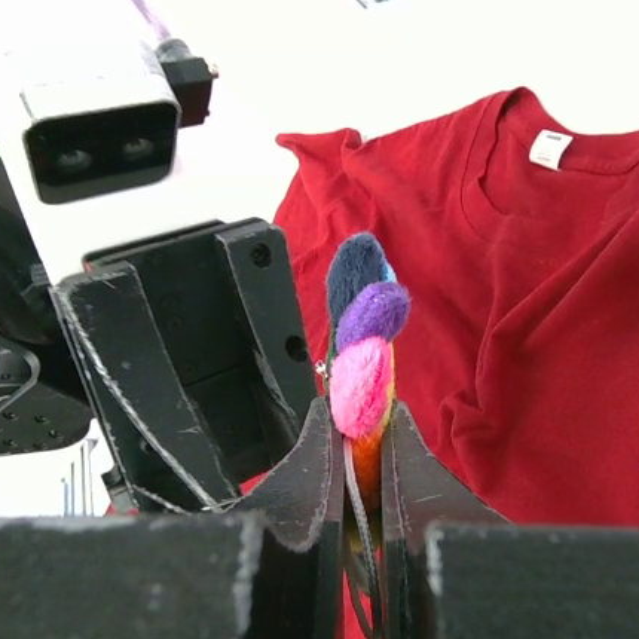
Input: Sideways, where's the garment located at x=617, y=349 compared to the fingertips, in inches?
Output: Looks like 4.5 inches right.
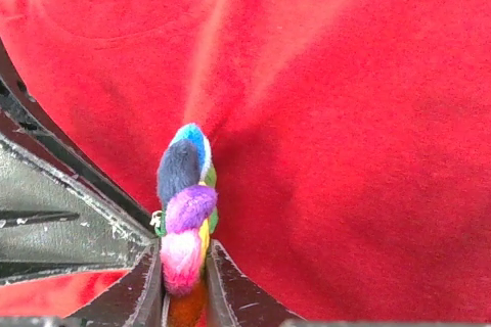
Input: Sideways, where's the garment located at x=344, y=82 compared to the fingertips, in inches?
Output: Looks like 2.0 inches right.
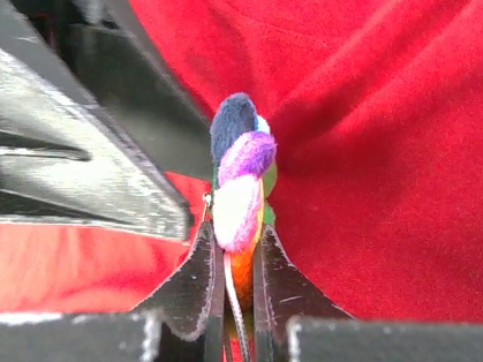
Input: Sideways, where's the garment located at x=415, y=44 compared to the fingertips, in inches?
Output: Looks like 2.2 inches right.
